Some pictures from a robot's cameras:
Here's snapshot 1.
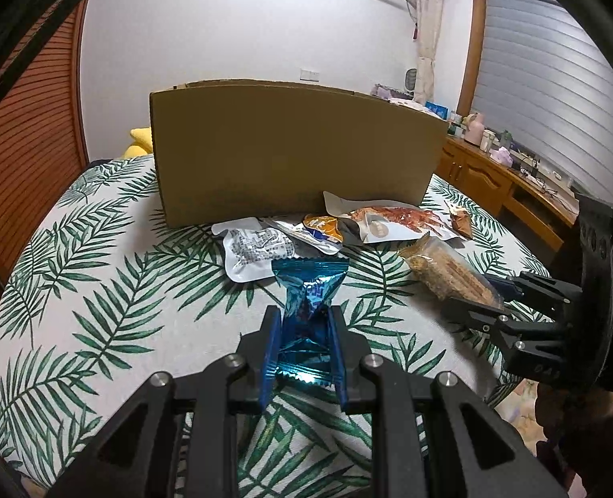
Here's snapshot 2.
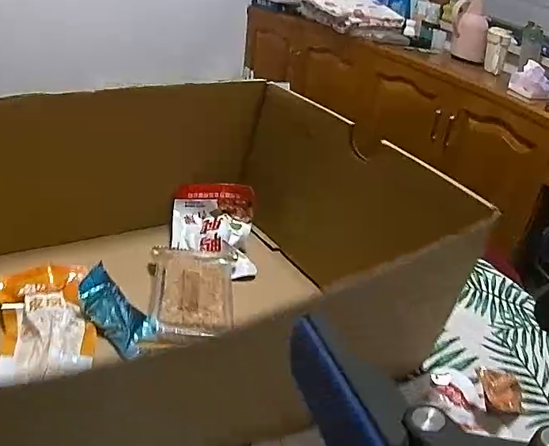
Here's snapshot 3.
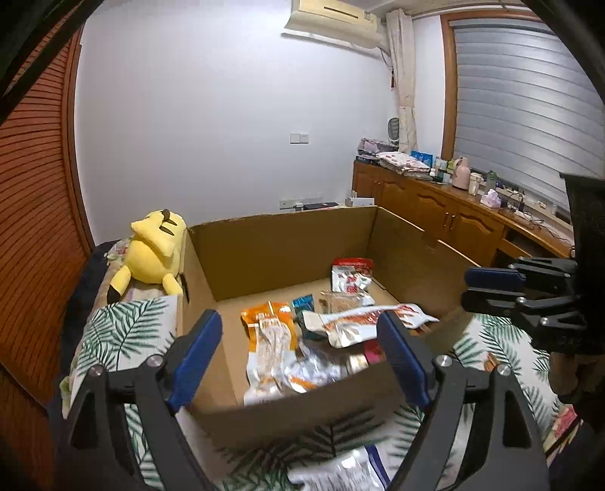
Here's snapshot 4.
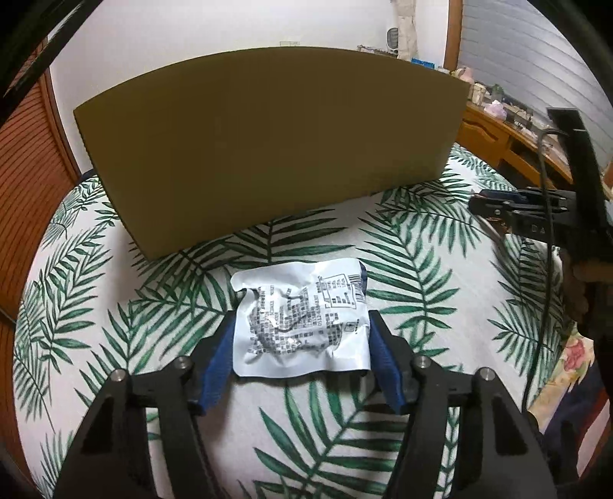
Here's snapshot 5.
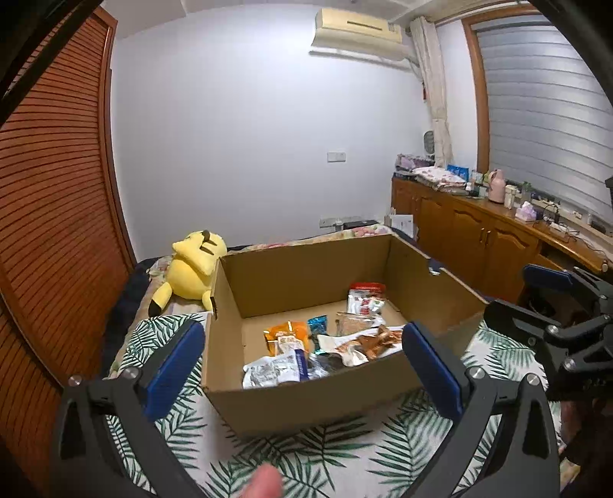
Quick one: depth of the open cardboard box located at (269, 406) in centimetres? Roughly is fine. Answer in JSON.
{"result_cm": 17}
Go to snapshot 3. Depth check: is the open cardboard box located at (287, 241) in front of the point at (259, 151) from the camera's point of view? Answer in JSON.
{"result": true}
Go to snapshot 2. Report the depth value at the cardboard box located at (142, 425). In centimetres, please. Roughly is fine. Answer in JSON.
{"result_cm": 15}
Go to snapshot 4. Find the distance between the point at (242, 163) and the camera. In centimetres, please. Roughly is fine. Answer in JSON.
{"result_cm": 13}
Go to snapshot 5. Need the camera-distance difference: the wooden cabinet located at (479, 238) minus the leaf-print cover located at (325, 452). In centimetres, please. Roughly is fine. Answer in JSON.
{"result_cm": 104}
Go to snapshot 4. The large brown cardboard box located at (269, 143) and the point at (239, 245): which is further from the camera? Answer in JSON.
{"result": "point at (239, 245)"}
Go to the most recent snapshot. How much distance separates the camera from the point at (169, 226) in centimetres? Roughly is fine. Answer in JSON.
{"result_cm": 182}
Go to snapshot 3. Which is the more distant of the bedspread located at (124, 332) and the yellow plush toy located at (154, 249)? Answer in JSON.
{"result": "yellow plush toy"}
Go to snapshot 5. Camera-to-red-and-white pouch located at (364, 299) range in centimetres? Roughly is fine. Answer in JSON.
{"result_cm": 41}
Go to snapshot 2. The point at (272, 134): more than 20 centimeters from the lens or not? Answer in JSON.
{"result": true}
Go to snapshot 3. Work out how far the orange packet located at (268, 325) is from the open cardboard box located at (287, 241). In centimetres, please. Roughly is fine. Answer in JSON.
{"result_cm": 12}
